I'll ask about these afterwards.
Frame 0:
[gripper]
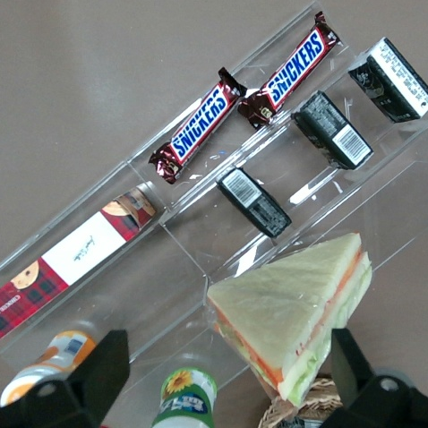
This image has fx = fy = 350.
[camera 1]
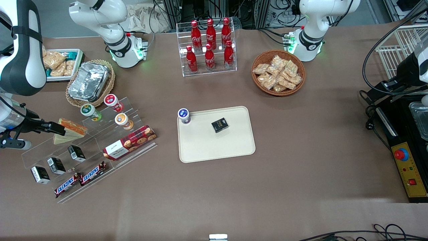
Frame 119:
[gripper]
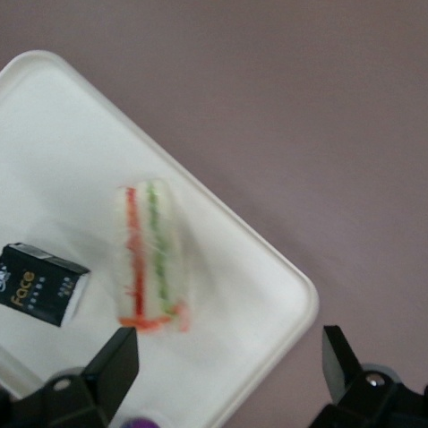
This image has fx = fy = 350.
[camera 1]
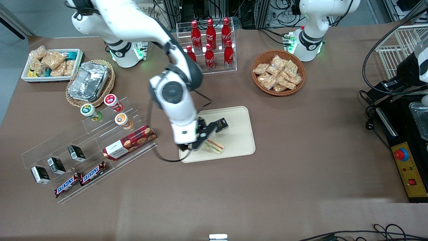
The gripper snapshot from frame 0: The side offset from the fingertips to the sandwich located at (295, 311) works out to 0.038 meters to the right.
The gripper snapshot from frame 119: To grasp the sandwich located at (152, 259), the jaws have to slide left.
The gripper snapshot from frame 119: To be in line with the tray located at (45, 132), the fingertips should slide 0.196 meters to the left.
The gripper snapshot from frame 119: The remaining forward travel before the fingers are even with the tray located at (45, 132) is 0.195 meters.
